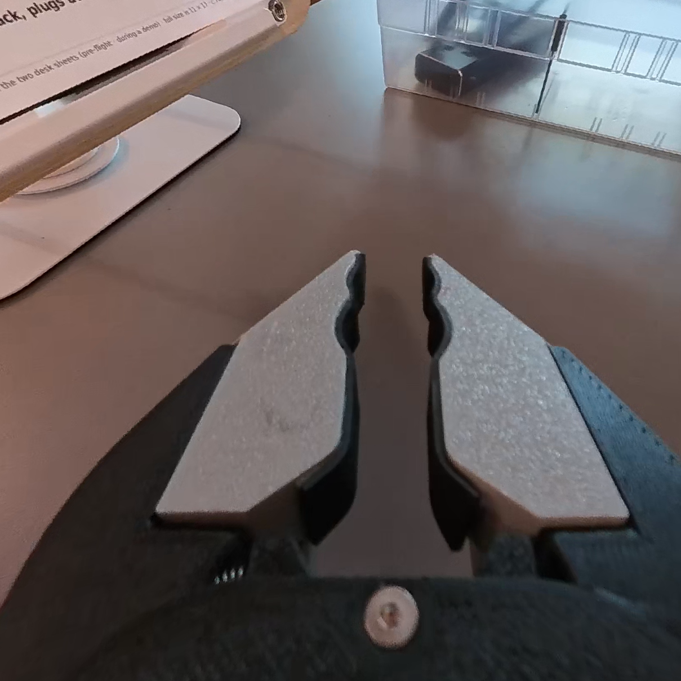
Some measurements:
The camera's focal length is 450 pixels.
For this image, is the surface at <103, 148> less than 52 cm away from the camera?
yep

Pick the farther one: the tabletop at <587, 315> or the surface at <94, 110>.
tabletop at <587, 315>

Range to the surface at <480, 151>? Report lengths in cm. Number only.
31.8

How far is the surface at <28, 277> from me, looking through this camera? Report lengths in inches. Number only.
10.5

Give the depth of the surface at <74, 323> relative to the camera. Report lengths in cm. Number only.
25.1

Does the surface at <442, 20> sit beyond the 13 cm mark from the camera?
yep

